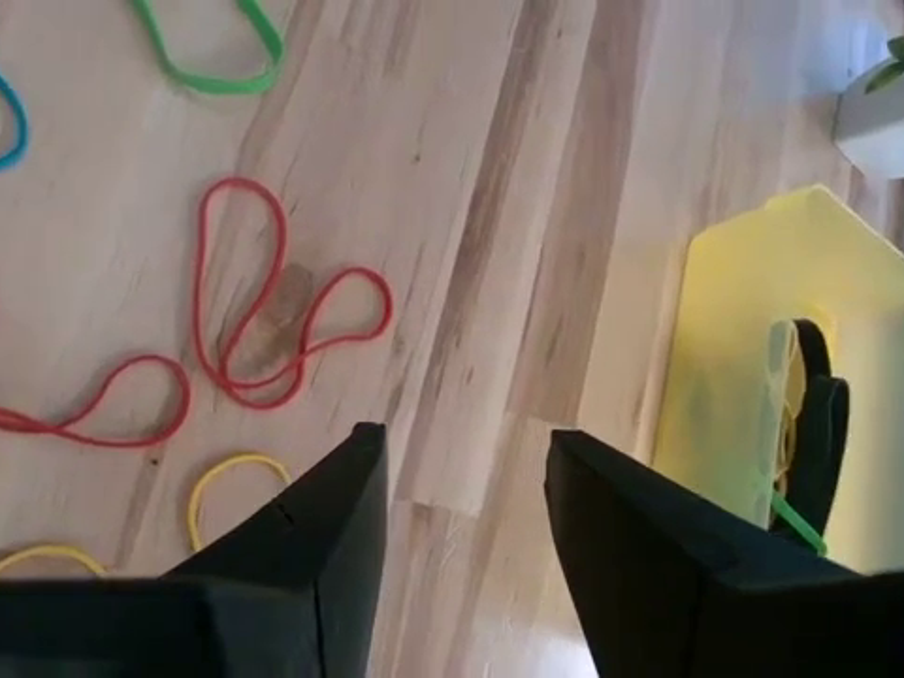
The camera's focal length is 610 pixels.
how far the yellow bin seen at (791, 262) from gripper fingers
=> Estimated at 267 mm.
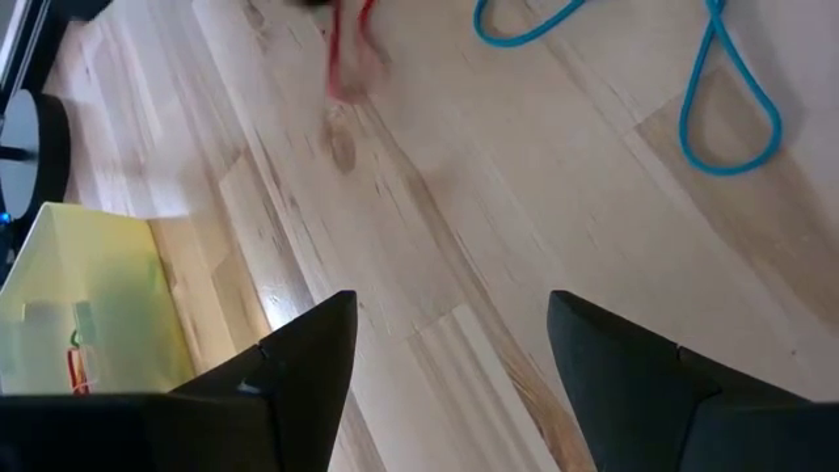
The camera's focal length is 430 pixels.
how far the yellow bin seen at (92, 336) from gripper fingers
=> Estimated at 293 mm.
